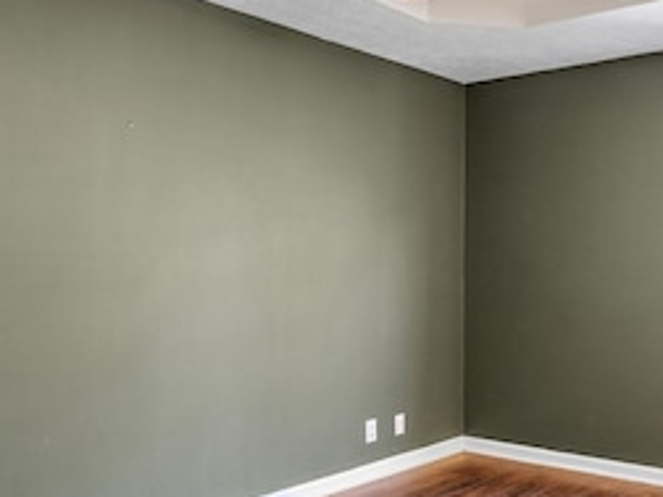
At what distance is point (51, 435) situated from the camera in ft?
11.8

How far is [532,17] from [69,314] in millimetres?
2620

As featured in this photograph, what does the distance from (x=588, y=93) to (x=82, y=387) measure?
10.5 ft

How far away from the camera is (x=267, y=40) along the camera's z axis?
4.37 meters

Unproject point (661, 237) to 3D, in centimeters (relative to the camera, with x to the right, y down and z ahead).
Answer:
(191, -7, 437)

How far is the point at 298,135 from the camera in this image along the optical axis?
451 centimetres

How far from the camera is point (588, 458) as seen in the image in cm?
466

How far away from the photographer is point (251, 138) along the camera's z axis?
170 inches

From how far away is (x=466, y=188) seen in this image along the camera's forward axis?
545 cm

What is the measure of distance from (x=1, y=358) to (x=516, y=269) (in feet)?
9.71

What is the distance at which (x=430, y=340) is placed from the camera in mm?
5211

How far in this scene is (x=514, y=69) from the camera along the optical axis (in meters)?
5.00

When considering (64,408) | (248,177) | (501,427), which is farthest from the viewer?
(501,427)

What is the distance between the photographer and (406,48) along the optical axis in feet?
15.4

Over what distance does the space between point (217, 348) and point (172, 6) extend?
1620 millimetres

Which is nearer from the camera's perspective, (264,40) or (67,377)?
(67,377)

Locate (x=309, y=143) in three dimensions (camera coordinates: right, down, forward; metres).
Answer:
(-0.09, -0.57, 4.56)

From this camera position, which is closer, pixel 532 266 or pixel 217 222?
pixel 217 222

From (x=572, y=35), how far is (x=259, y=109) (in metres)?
1.70

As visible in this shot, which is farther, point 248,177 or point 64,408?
point 248,177

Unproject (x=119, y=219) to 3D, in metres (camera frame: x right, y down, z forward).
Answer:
(-0.88, -0.12, 3.85)

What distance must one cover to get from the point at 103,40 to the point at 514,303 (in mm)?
2789

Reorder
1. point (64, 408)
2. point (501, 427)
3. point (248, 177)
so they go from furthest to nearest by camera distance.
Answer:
point (501, 427) > point (248, 177) > point (64, 408)
